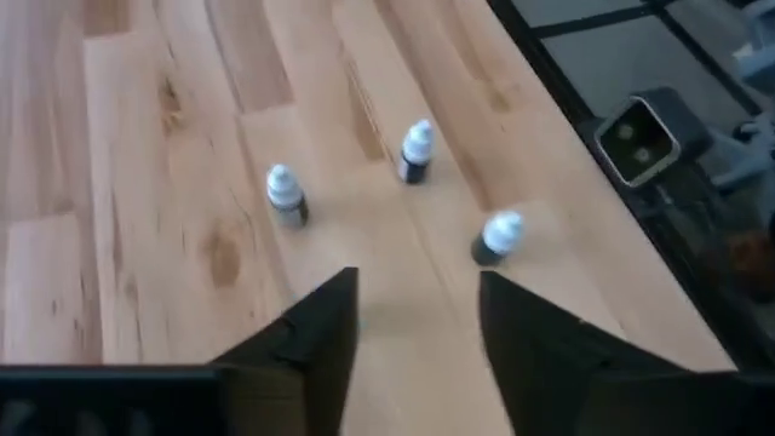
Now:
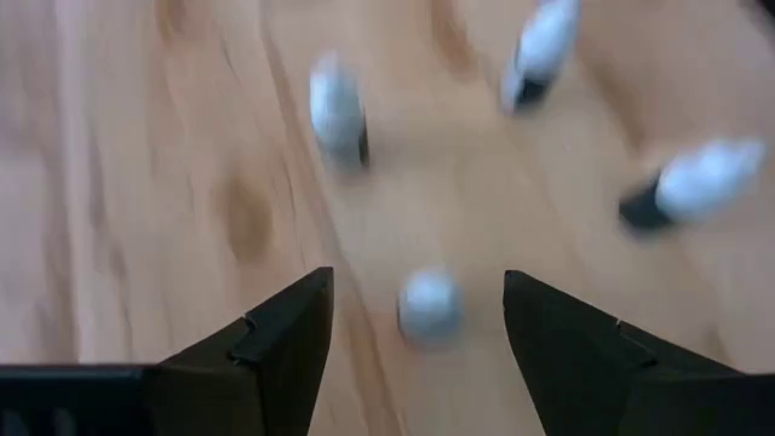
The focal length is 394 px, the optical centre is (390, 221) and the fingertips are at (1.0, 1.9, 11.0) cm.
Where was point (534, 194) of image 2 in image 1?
[418, 237]
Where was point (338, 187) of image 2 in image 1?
[286, 235]
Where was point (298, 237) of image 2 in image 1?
[258, 269]
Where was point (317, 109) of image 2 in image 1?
[271, 186]
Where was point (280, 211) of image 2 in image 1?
[246, 251]
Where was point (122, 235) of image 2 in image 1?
[135, 267]
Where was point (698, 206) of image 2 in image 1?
[503, 246]
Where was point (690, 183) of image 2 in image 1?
[496, 232]
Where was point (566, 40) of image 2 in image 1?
[433, 141]
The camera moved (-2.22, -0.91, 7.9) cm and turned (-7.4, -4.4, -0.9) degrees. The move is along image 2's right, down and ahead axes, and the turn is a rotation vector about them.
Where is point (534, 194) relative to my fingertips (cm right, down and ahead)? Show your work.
Match in image 1: (418, 237)
Lens distortion: small
Corrected for the turn = (418, 237) rotated by (7.4, 4.4, 0.9) degrees = (449, 187)
Disparity in x = 449 − 534 = -85 px
Pixels from centre = 449 − 390 = 59 px
Depth = (focal length × move right − pixels from centre × move ahead) ÷ disparity = (394 × (-2.22) − 59 × 7.9) ÷ (-85) = (-874.68 − 466.1) ÷ (-85) = -1340.78 ÷ (-85) = 15.8 cm
Right of the camera = (x − centre x) × depth ÷ focal length = (534 − 390) × 15.8 ÷ 394 = 5.8 cm
Down from the camera = (y − centre y) × depth ÷ focal length = (194 − 221) × 15.8 ÷ 394 = -1.1 cm
Offset = (right, down, depth) − fingertips = (5.8, -1.1, 15.8) − (1.0, 1.9, 11.0) = (4.8, -3.0, 4.8) cm
Between the fingers? no
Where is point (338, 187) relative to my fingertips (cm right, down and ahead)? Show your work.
Match in image 1: (286, 235)
Lens distortion: small
Corrected for the turn = (286, 235) rotated by (7.4, 4.4, 0.9) degrees = (318, 183)
Disparity in x = 318 − 338 = -20 px
Pixels from centre = 318 − 390 = -72 px
Depth = (focal length × move right − pixels from centre × move ahead) ÷ disparity = (394 × (-2.22) − (-72) × 7.9) ÷ (-20) = (-874.68 − (-568.8)) ÷ (-20) = -305.88 ÷ (-20) = 15.3 cm
Right of the camera = (x − centre x) × depth ÷ focal length = (338 − 390) × 15.3 ÷ 394 = -2.0 cm
Down from the camera = (y − centre y) × depth ÷ focal length = (187 − 221) × 15.3 ÷ 394 = -1.3 cm
Offset = (right, down, depth) − fingertips = (-2.0, -1.3, 15.3) − (1.0, 1.9, 11.0) = (-3.0, -3.2, 4.3) cm
Between the fingers? no
